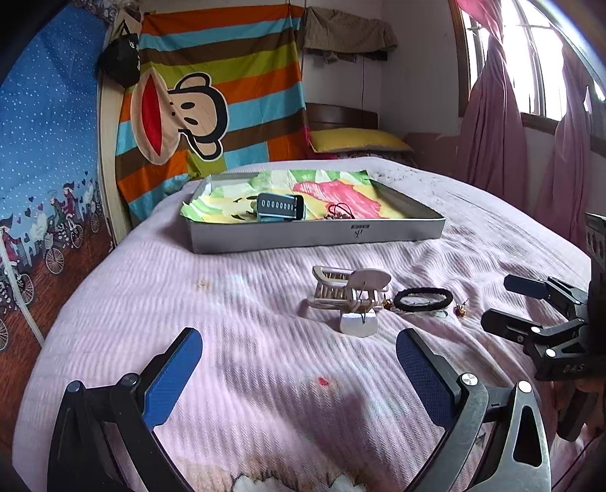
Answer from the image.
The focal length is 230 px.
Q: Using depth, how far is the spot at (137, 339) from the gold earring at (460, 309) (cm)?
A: 25.3cm
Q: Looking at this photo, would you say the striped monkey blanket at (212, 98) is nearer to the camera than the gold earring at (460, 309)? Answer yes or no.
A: no
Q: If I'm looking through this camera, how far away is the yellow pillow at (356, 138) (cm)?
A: 123.2cm
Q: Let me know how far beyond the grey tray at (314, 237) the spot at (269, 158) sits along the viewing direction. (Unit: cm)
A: 115.6cm
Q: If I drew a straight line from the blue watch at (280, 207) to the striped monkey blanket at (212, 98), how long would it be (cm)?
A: 155.6cm
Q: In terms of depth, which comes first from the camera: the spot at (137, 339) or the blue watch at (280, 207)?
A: the spot at (137, 339)
